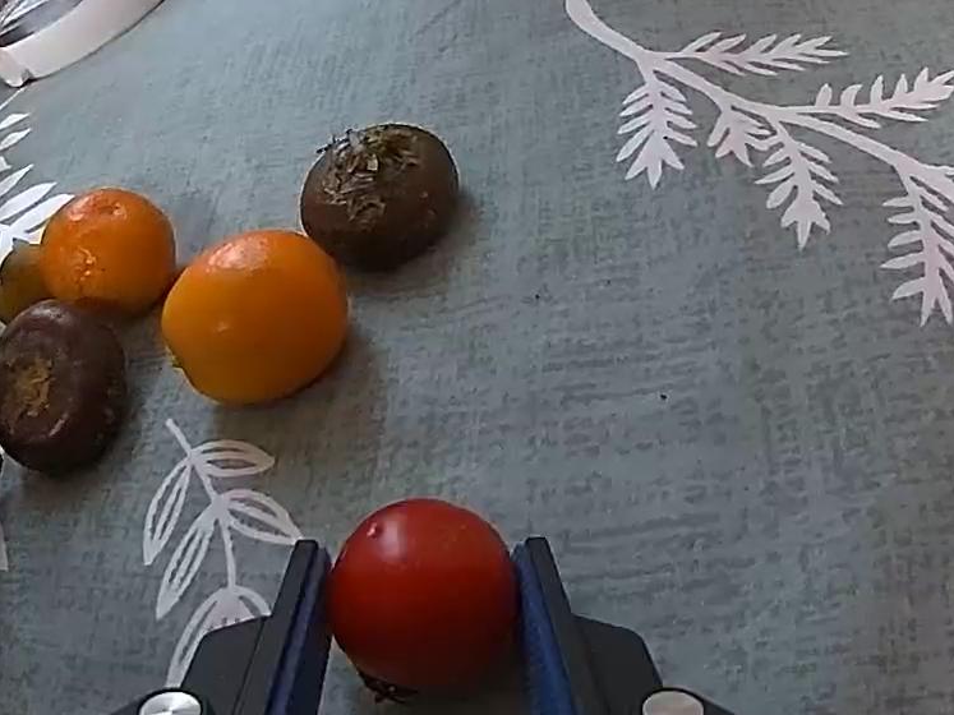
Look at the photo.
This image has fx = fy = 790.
Test: the orange at <253, 318> width greater than 2 centimeters? -> yes
Please report the distance between the lens and the orange at <253, 318>. -> 16.1 centimeters
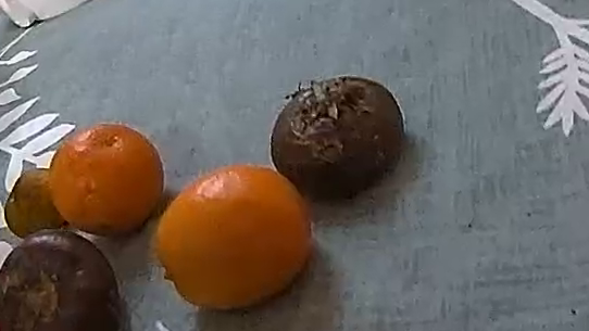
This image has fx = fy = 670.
Please report the distance between the lens and the orange at <237, 238>. -> 16.4 centimeters
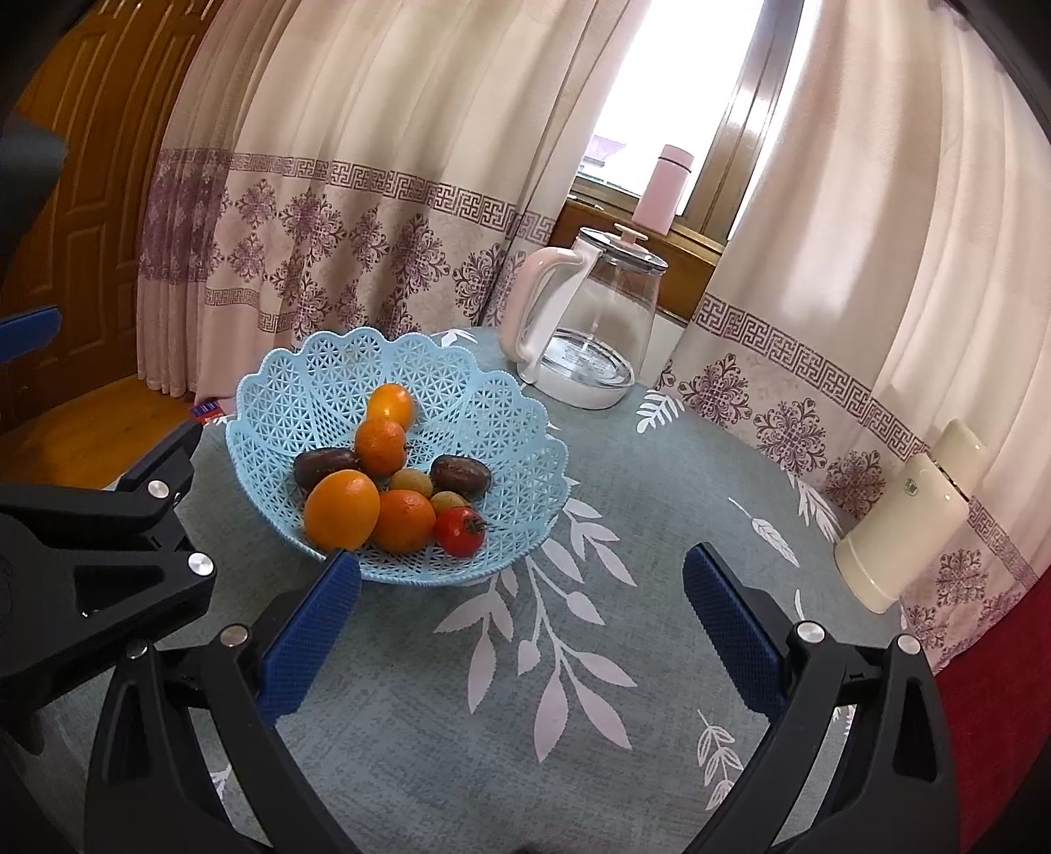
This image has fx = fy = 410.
Please report the distance between the lens and the red tomato at <458, 529>. -> 21.2 centimeters
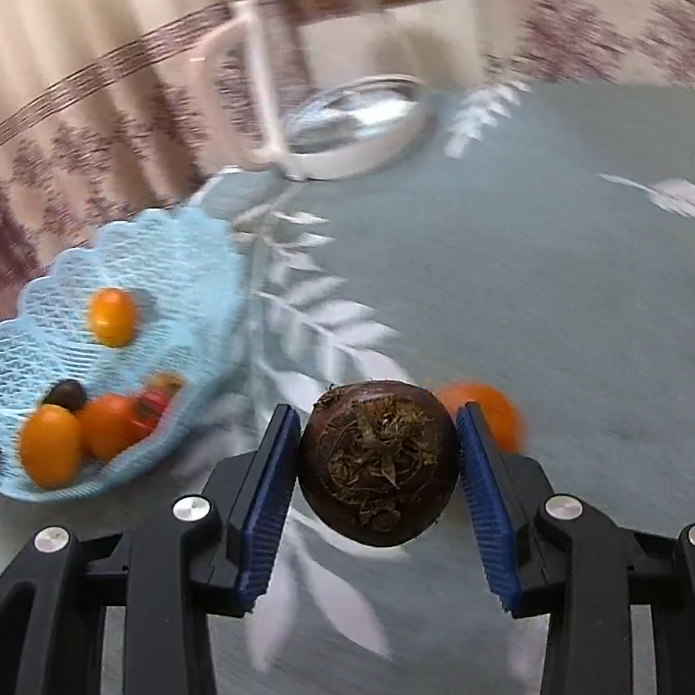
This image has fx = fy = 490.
Please report the distance between the lens and the orange at <506, 425>. -> 17.2 centimeters
